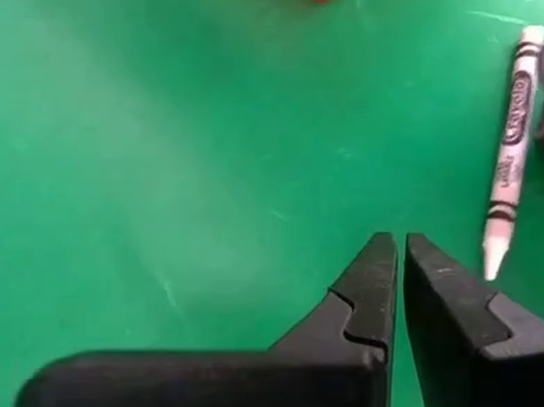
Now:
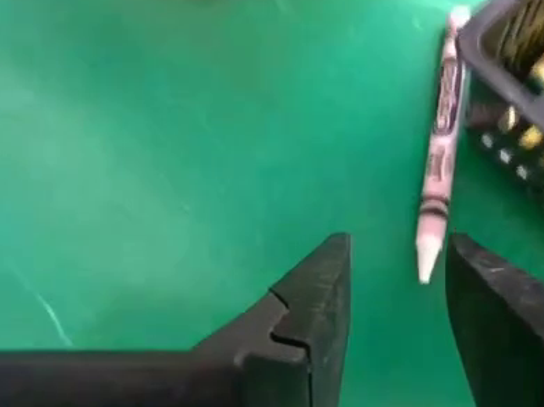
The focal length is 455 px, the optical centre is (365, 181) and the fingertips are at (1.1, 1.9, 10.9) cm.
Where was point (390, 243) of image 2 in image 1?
[460, 244]
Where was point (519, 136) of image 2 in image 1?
out of view
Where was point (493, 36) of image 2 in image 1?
out of view
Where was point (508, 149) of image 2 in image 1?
out of view
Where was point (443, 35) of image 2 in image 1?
[515, 50]
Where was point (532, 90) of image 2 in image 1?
out of view
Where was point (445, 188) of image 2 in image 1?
[513, 194]
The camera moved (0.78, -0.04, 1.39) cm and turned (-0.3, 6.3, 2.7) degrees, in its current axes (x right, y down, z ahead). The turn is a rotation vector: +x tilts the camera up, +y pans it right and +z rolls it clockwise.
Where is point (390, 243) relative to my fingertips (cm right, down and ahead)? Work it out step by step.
Same point in image 1: (460, 244)
Lens distortion: small
Corrected for the turn = (460, 244) rotated by (0.3, -6.3, -2.7) degrees = (411, 237)
Parallax in x = 411 - 390 = 21 px
Pixels from centre = 411 - 365 = 46 px
Depth = (focal length * move right - pixels from centre * move ahead) / parallax = (455 * 0.78 - 46 * 1.39) / 21 = (354.9 - 63.94) / 21 = 290.96 / 21 = 13.9 cm
Right of the camera = (x - centre x) * depth / focal length = (390 - 365) * 13.9 / 455 = 0.8 cm
Down from the camera = (y - centre y) * depth / focal length = (243 - 181) * 13.9 / 455 = 1.9 cm
From the fingertips = (right, down, depth) - fingertips = (0.8, 1.9, 13.9) - (1.1, 1.9, 10.9) = (-0.3, 0.0, 3.0) cm
Is that point where the fingertips would close? no
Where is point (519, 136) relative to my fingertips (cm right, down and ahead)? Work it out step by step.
Same point in image 1: out of view, so can't triangulate
Estimated depth ~ 11.2 cm
Right of the camera = (x - centre x) * depth / focal length = (519 - 365) * 11.2 / 455 = 3.8 cm
Down from the camera = (y - centre y) * depth / focal length = (136 - 181) * 11.2 / 455 = -1.1 cm
From the fingertips = (right, down, depth) - fingertips = (3.8, -1.1, 11.2) - (1.1, 1.9, 10.9) = (2.7, -3.0, 0.3) cm
Is that point where the fingertips would close? no
